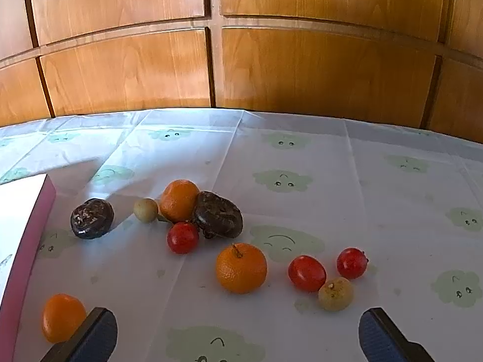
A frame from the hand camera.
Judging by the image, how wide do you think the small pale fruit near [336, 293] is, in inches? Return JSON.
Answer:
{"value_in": 1.1}
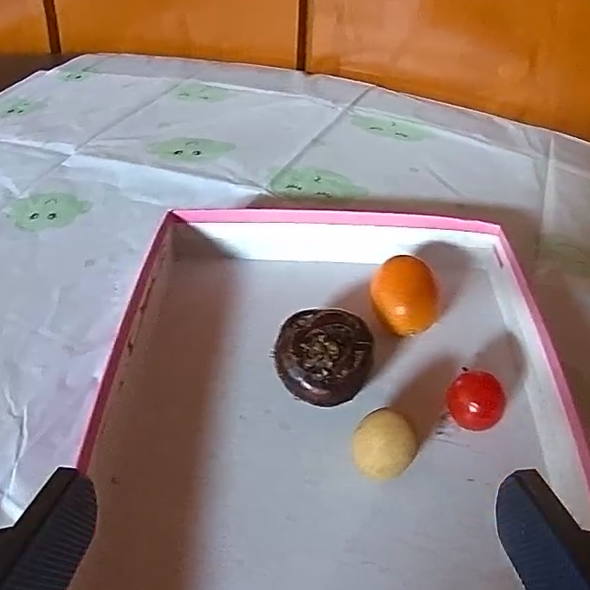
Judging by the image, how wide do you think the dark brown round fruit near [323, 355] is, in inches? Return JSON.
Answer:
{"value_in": 1.6}
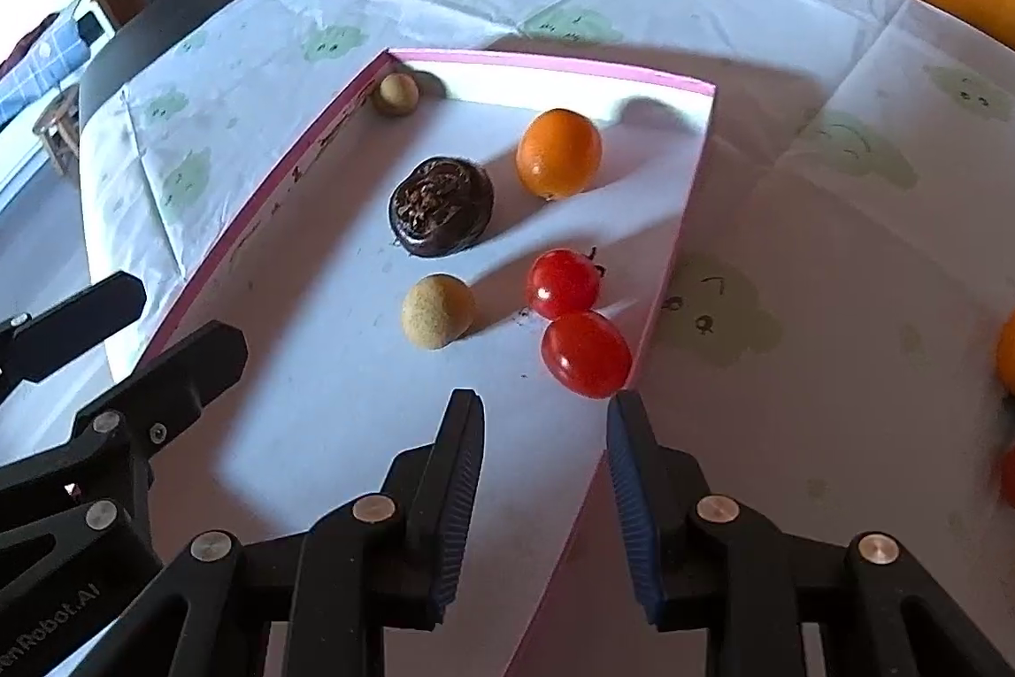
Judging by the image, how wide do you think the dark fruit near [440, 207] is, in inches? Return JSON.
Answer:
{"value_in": 1.7}
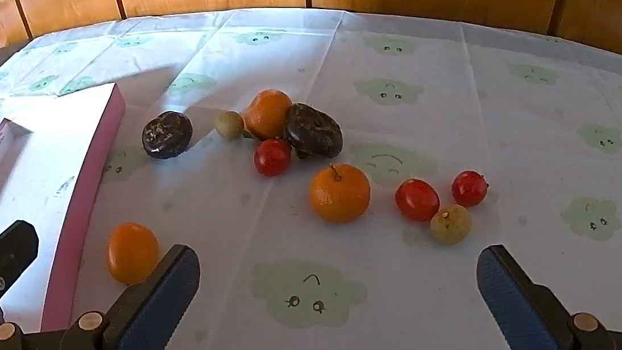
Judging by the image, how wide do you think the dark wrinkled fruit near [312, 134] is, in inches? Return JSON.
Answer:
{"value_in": 1.7}
